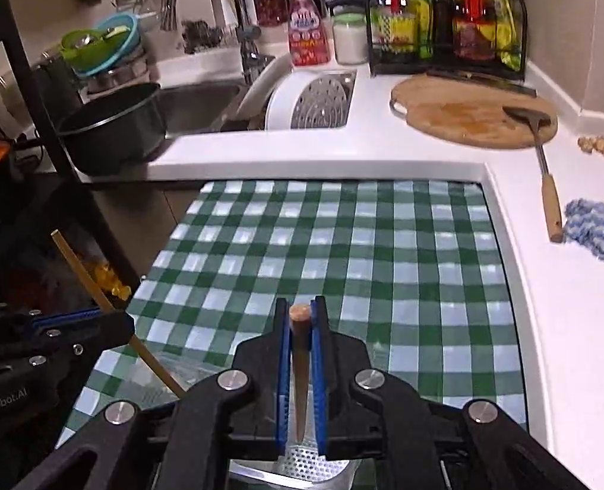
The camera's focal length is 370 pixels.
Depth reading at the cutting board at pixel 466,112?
Around 589 mm.

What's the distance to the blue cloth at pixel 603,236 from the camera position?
Close to 333 mm.

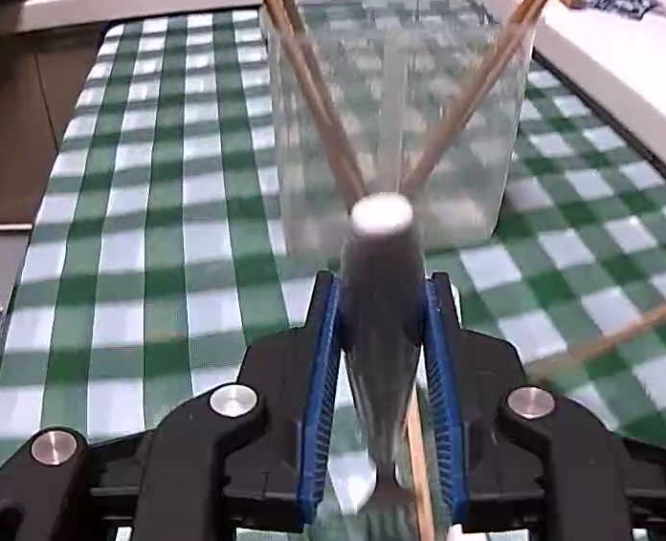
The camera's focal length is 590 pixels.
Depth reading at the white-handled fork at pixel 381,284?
Around 104 mm.

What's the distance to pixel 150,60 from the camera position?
Close to 592 mm.

